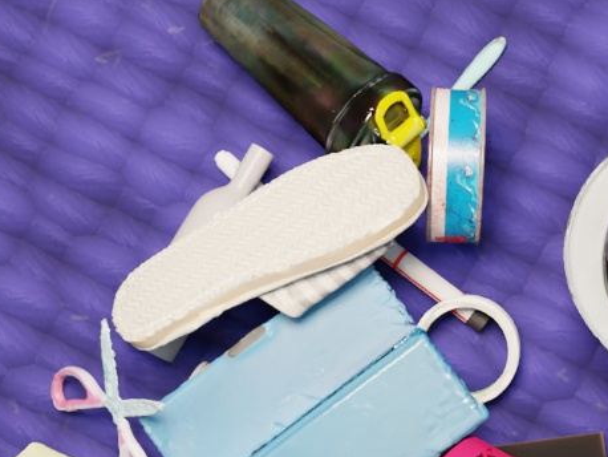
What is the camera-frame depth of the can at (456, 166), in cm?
101.5
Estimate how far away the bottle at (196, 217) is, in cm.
103.8
